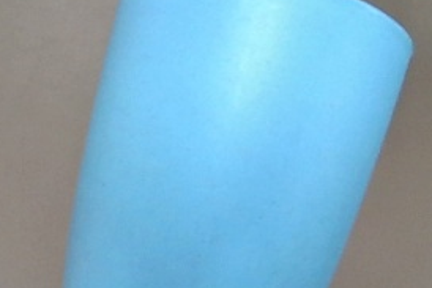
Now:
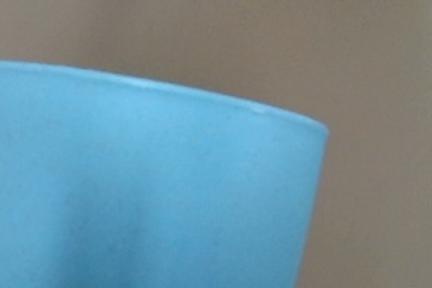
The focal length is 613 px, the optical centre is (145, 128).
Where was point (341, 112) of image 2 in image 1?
[372, 278]
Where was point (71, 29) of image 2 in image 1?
hidden
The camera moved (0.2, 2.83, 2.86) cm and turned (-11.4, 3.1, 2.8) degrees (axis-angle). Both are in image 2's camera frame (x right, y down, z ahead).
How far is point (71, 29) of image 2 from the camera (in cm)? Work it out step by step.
Same point in image 1: hidden, so can't triangulate
Depth by eye ≈ 50.1 cm
